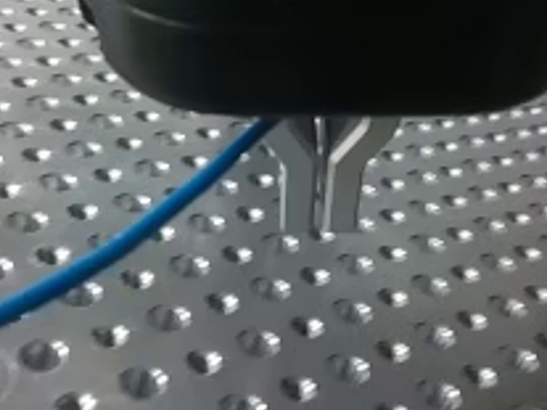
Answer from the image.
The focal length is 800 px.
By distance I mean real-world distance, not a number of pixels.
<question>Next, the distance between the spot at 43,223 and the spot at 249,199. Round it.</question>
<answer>2 inches</answer>
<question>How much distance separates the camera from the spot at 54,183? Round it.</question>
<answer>8 inches</answer>
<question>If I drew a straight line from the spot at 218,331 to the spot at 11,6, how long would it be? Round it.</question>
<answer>7 inches</answer>
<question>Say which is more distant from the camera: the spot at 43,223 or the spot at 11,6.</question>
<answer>The spot at 11,6</answer>
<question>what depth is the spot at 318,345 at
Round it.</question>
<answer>7 inches</answer>
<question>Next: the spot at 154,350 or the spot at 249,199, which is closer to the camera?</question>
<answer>The spot at 154,350</answer>
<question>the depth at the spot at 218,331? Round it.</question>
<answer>7 inches</answer>
